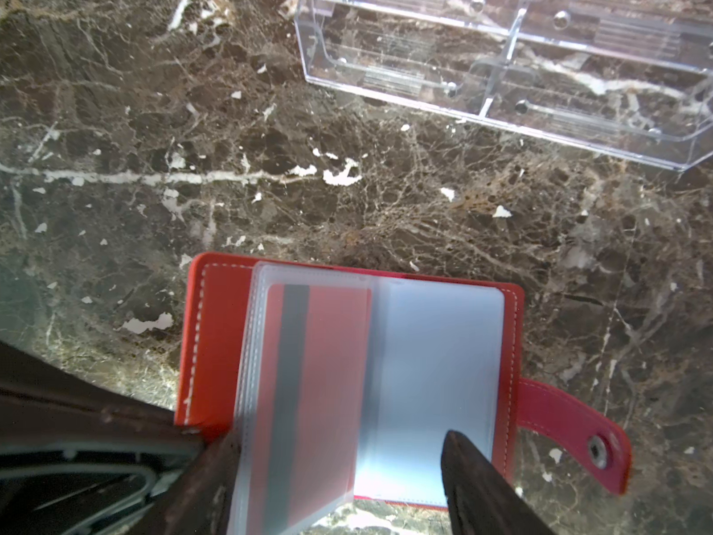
The red card holder near (214, 324) has a depth from the camera of 9 cm.
The pale blue card near (435, 361) has a depth from the camera of 13 cm.
The camera sees point (493, 362) at a depth of 13 cm.
The depth of point (240, 204) is 17 cm.
Comparing how far point (525, 79) and point (202, 445) are from the camera, the nearer is point (202, 445).
Point (228, 144) sits 17 cm from the camera.
The distance from the camera to point (575, 145) is 16 cm.
